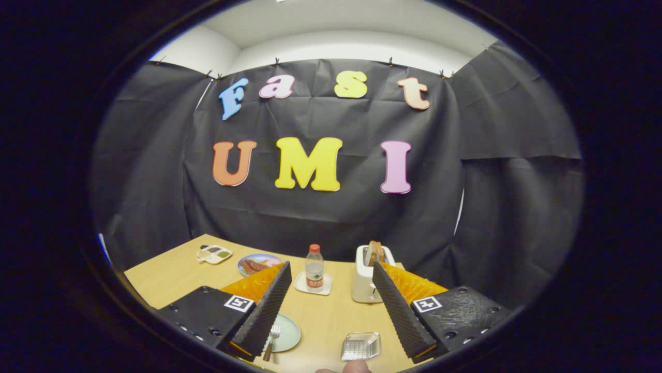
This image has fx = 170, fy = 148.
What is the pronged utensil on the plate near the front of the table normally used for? It is used for picking up and eating food.
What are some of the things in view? Table, bottle, toaster, plates, fork, colourful letters, black curtain, gripper jaws
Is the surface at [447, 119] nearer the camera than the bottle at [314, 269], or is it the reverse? The bottle at [314, 269].
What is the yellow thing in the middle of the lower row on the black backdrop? A letter M
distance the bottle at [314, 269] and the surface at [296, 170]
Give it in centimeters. 55.7 cm.
